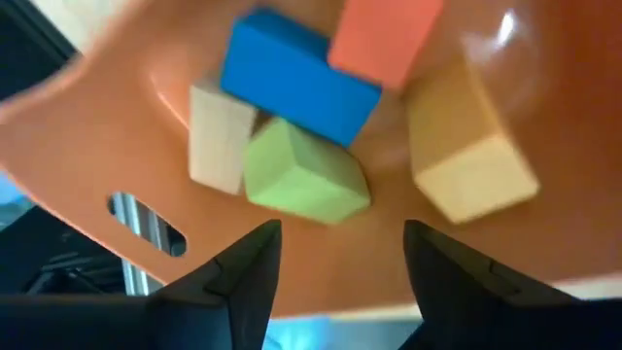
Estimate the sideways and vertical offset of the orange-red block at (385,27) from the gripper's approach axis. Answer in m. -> Right by 0.01 m and up by 0.07 m.
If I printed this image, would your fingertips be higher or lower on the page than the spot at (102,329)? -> Higher.
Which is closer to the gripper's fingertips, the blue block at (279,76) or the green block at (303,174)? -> The green block.
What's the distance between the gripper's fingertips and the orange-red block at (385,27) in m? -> Around 0.07 m.
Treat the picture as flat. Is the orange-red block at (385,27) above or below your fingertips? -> Above.
